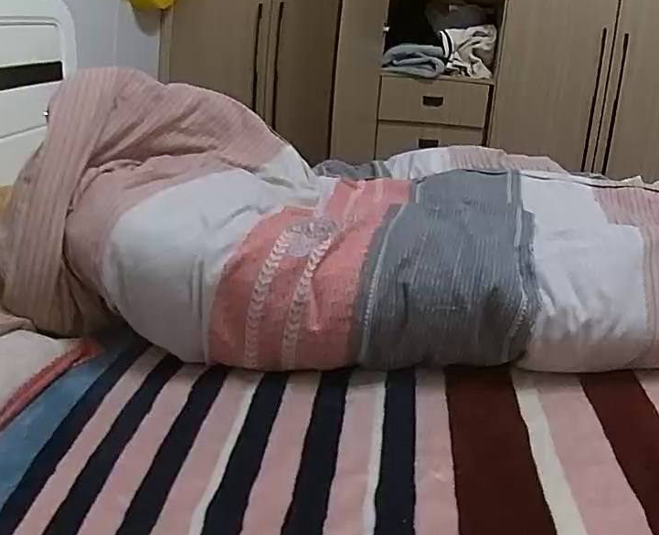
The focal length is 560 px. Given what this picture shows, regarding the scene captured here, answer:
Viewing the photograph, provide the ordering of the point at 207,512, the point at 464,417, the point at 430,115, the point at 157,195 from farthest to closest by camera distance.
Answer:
the point at 430,115
the point at 157,195
the point at 464,417
the point at 207,512

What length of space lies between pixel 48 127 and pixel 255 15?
5.084 feet

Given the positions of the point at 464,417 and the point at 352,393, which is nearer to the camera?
the point at 464,417

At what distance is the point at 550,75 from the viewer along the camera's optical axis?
75.51 inches

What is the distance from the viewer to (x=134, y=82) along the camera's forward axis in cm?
83.9

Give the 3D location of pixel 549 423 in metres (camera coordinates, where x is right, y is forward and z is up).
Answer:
(0.215, 0.504, -0.151)

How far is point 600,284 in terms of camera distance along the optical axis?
575 millimetres

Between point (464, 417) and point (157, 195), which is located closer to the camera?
point (464, 417)

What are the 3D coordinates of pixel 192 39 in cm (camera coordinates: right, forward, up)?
(-58.7, 208.2, 92.3)

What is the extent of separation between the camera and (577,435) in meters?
0.48

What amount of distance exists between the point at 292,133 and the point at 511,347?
174.2 cm

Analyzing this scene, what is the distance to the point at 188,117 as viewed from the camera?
93.0 centimetres

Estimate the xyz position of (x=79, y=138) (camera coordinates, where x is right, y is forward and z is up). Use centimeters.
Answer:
(-34.8, 70.4, 19.1)

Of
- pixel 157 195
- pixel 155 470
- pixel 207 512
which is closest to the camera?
pixel 207 512

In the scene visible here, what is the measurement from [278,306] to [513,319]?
0.24 meters

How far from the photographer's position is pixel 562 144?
199.4 cm

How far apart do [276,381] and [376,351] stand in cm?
11.7

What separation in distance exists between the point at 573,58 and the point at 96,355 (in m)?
1.90

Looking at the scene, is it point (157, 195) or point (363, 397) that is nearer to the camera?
point (363, 397)

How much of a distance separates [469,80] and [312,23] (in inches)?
24.98

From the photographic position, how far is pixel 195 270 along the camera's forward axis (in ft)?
1.95

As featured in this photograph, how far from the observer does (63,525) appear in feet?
1.31

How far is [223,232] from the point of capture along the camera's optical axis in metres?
0.63
